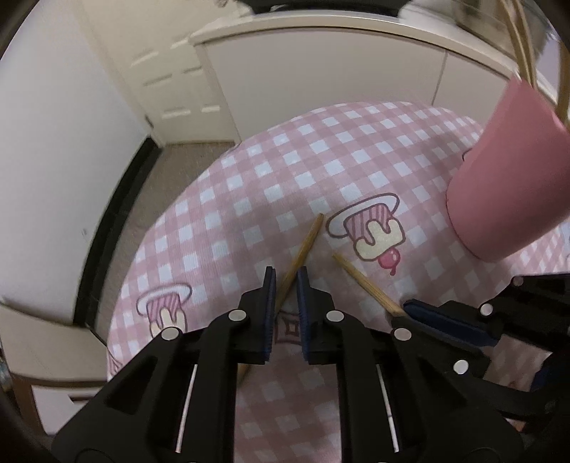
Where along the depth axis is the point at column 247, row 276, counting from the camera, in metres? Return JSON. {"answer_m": 0.131}
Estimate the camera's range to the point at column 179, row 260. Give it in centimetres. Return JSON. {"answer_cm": 14.1}
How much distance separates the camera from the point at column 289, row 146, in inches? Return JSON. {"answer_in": 6.8}
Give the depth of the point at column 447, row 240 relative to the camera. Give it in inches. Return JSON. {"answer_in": 4.7}
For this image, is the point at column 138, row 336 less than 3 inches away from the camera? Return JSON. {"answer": false}
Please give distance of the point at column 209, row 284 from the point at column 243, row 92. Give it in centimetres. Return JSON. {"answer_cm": 34.8}
